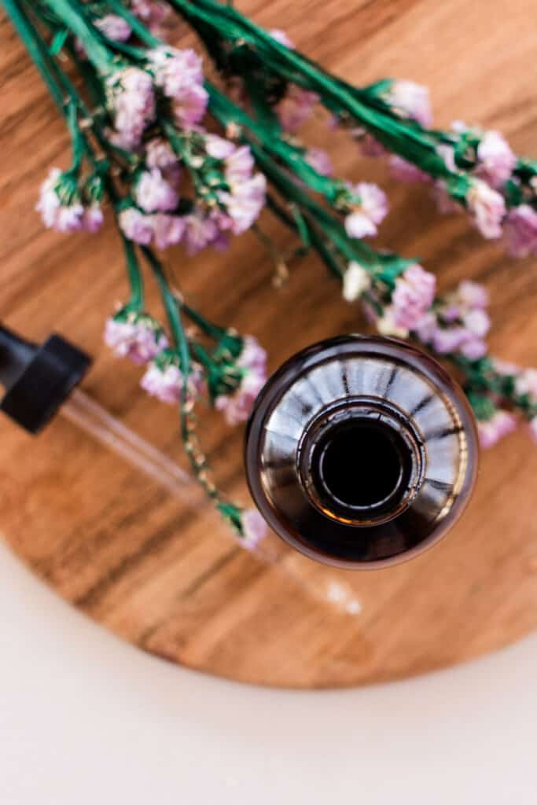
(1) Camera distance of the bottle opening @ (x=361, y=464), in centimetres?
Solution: 23.3
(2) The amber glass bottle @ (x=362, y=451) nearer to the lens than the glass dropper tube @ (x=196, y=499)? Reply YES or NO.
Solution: YES
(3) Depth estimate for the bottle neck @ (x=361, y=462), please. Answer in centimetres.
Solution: 23.3
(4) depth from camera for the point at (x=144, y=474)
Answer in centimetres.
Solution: 30.8
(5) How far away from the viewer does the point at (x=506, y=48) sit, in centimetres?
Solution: 29.1
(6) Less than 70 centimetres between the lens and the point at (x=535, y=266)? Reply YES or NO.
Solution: YES
